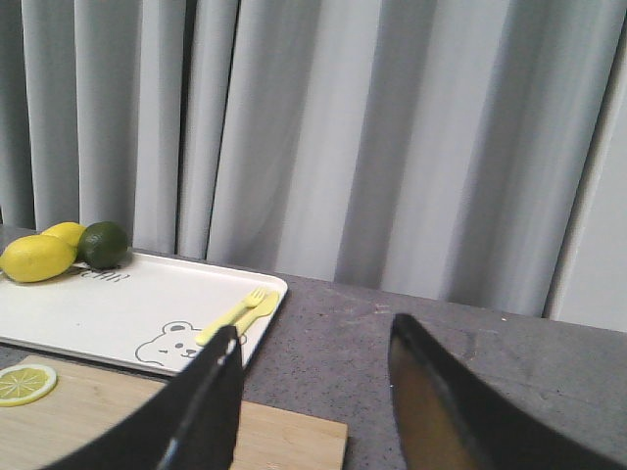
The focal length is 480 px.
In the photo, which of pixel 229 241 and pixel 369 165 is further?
pixel 229 241

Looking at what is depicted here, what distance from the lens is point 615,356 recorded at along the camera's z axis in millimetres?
650

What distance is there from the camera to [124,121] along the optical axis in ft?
2.663

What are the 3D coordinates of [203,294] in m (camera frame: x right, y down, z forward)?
(-0.152, 0.100, 0.684)

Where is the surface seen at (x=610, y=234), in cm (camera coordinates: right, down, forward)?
(42.0, 1.5, 68.0)

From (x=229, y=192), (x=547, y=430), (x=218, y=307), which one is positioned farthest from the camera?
(x=229, y=192)

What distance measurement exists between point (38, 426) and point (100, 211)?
48.2 cm

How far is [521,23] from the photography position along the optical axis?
0.656m

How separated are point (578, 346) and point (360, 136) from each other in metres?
0.420

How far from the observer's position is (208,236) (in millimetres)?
808

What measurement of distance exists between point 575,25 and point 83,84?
0.712 meters

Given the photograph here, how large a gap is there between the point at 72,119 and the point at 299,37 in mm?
404

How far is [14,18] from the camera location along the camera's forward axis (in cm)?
77.1

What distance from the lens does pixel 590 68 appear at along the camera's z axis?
0.645 m

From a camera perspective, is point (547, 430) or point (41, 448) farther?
point (41, 448)

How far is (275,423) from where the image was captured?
16.99 inches

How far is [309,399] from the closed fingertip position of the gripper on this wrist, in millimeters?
408

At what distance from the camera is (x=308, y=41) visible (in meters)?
0.730

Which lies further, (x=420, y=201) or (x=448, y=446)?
(x=420, y=201)

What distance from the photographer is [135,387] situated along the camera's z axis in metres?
0.459

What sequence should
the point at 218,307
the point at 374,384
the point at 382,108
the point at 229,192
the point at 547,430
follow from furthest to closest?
1. the point at 229,192
2. the point at 382,108
3. the point at 218,307
4. the point at 374,384
5. the point at 547,430

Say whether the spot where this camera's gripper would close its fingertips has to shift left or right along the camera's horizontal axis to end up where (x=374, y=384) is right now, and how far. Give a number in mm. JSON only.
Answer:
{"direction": "right", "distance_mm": 68}

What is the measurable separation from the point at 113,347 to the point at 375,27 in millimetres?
525

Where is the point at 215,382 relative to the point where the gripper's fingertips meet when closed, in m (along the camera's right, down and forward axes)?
(-0.020, -0.004, -0.030)

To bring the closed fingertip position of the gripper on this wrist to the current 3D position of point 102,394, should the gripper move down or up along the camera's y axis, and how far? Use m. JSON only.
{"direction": "down", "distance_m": 0.124}

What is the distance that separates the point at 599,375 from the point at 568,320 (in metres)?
0.139

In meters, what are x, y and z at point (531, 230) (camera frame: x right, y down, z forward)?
(0.330, 0.010, 0.725)
